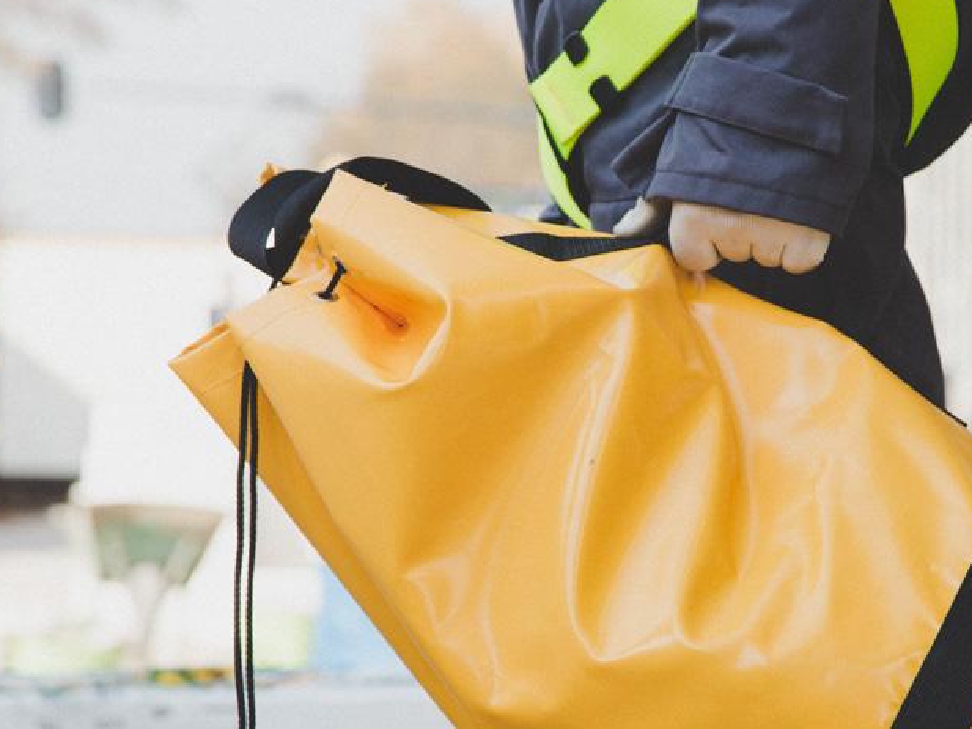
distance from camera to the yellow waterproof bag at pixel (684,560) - 1.45 m
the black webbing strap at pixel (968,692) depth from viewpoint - 1.43 m
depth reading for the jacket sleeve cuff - 1.47 m
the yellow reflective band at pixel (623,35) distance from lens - 1.60 m
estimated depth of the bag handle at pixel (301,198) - 1.59 m
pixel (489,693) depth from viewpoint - 1.46 m
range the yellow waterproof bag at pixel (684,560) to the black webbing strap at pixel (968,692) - 0.20 m
